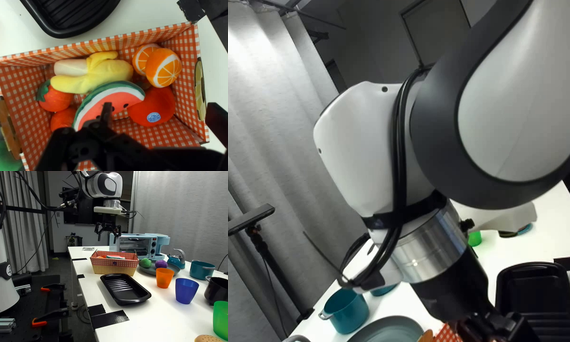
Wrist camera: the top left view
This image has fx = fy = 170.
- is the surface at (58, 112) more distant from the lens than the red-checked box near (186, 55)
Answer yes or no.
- yes
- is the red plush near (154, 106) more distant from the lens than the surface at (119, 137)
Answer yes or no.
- yes
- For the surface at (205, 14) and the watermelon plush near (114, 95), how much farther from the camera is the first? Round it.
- approx. 7 cm
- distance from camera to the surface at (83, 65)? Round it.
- approx. 27 cm
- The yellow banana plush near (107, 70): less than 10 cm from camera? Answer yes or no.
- no
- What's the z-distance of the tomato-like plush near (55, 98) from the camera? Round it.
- approx. 27 cm
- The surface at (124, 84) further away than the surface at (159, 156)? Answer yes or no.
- yes
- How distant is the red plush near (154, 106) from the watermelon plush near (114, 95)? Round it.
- approx. 6 cm
